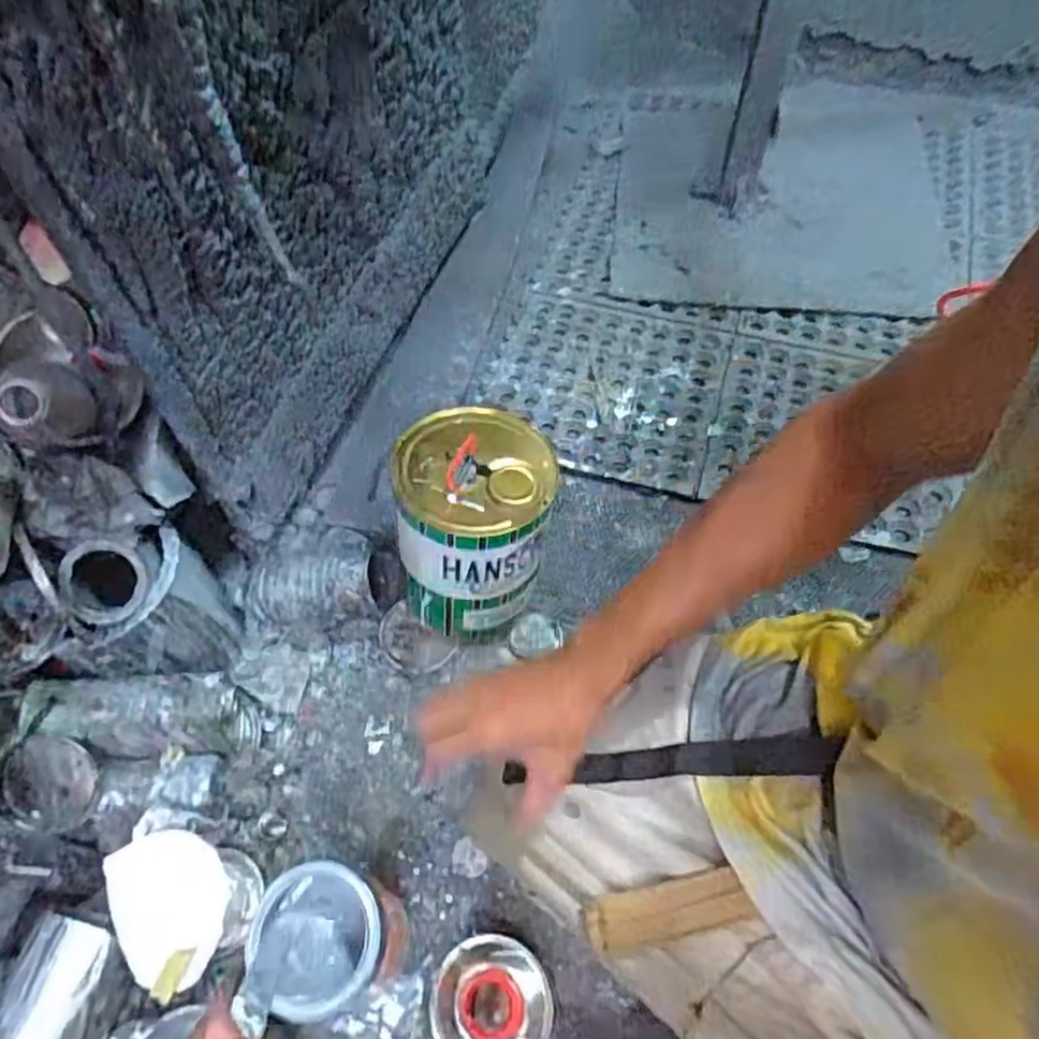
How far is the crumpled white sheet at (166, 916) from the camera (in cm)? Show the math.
Endpoints: (165, 829), (165, 1005)
True size ≈ 15.3 cm
Size in pixels = 1005 - 829 = 176 px
Focal length ≈ 720 px
Distance from the camera = focal length * true size / size in pixels = 720 * 15.3 / 176 = 62.6 cm
